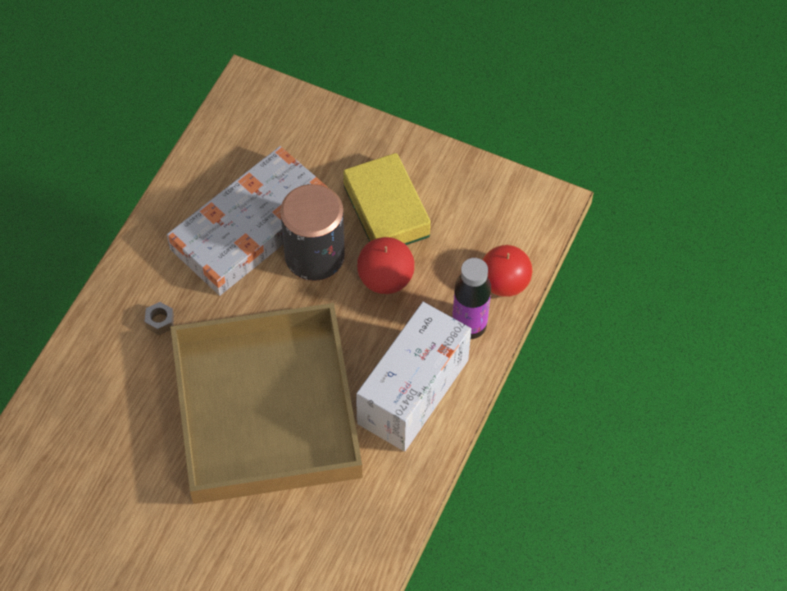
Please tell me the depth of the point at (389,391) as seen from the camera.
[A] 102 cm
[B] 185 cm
B
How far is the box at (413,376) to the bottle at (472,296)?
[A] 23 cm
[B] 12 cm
B
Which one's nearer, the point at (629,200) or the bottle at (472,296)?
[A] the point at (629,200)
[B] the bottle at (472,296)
B
